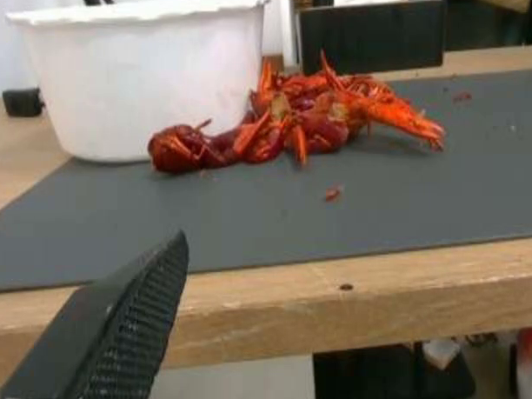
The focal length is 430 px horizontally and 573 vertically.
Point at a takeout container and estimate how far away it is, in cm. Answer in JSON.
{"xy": [133, 69], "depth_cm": 32.8}
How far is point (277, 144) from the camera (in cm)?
34.5
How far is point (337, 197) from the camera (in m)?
0.272
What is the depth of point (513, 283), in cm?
19.5
